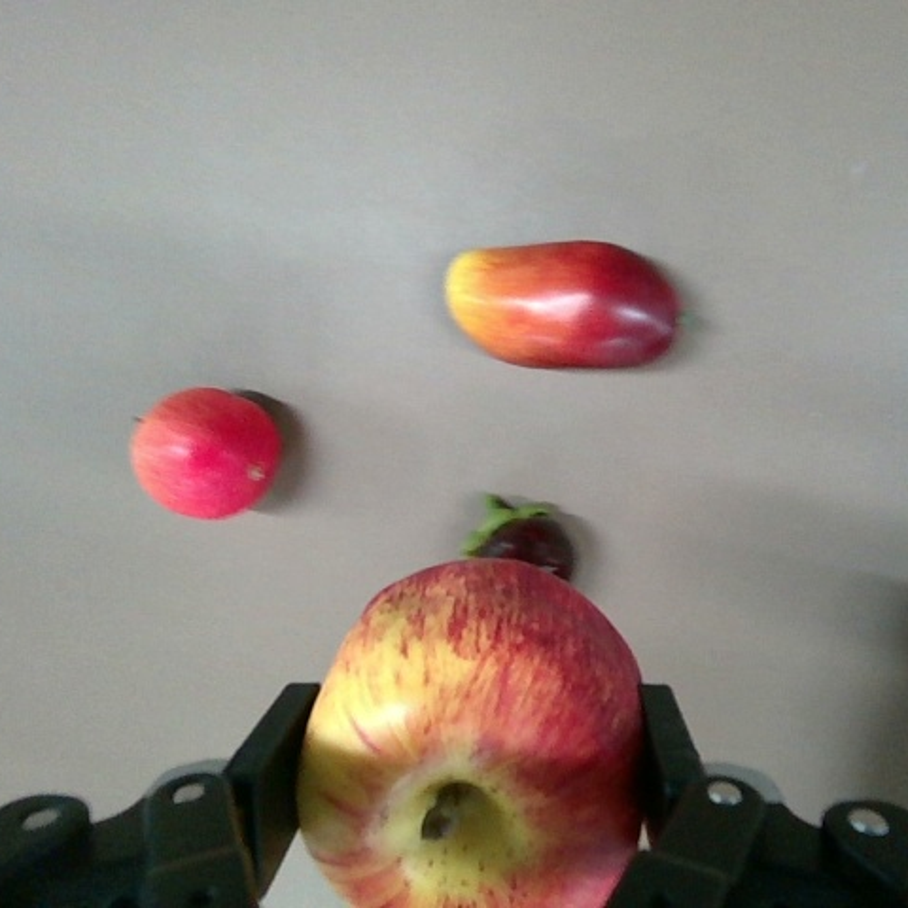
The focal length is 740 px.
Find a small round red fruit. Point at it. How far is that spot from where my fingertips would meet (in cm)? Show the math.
Where the fingertips would meet: pixel (476, 739), depth ≈ 16.4 cm
Small round red fruit: pixel (205, 453), depth ≈ 40.4 cm
Forward = object depth - fingertip depth = 40.4 - 16.4 = 24.0 cm
Right of the fingertips ≈ -16.5 cm
Down from the fingertips ≈ -6.7 cm
Straight-line distance = √(forward² + right² + down²) = √(24.0² + (-16.5)² + (-6.7)²) = 29.9 cm
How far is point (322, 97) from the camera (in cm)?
41.4
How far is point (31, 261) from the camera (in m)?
0.475
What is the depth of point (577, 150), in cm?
39.0
